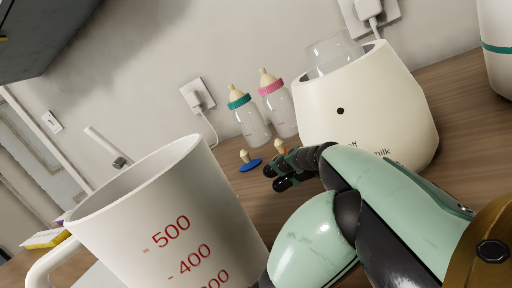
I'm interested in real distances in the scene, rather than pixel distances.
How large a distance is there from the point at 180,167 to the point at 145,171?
0.084 metres

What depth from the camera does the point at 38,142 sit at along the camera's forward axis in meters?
1.643

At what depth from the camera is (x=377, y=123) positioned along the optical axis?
0.651ft

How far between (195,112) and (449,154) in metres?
0.587

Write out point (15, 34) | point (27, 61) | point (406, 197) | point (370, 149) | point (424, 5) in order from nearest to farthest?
1. point (406, 197)
2. point (370, 149)
3. point (424, 5)
4. point (15, 34)
5. point (27, 61)

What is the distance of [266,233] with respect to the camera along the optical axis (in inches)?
9.83

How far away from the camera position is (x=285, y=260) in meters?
0.079

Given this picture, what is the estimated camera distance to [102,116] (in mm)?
862

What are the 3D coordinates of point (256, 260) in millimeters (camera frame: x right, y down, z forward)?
(0, 75, 157)

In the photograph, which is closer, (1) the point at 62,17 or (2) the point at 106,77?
(1) the point at 62,17

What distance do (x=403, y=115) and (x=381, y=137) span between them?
25 mm

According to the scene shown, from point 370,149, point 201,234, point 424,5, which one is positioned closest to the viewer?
point 201,234

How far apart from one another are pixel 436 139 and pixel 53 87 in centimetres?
113.7

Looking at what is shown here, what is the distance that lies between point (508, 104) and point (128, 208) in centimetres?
34.3

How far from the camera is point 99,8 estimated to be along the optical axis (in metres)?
0.643

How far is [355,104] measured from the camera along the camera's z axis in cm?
20.0

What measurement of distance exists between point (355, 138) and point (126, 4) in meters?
0.668

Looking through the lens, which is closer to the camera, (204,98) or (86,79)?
(204,98)

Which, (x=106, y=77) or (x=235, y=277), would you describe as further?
(x=106, y=77)

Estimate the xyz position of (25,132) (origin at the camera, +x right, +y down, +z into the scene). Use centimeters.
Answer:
(-152.1, -7.6, 160.5)

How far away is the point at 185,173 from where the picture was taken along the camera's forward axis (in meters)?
0.126

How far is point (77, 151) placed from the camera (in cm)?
104.3

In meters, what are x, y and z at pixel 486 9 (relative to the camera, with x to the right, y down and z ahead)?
(0.209, -0.122, 0.220)
